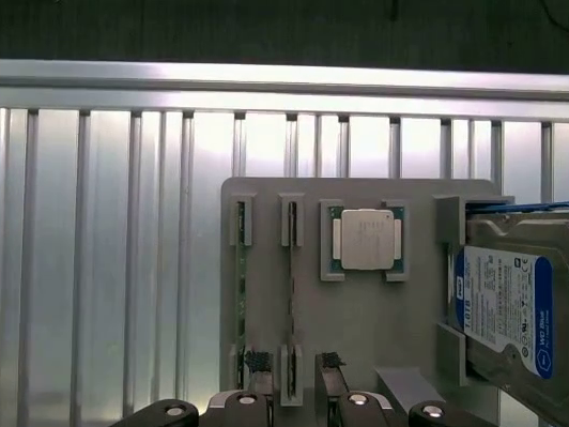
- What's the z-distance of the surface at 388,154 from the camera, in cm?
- 32.6 cm
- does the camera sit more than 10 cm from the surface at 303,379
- yes
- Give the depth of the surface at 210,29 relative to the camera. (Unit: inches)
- 46.1 in
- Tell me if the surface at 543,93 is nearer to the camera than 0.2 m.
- no
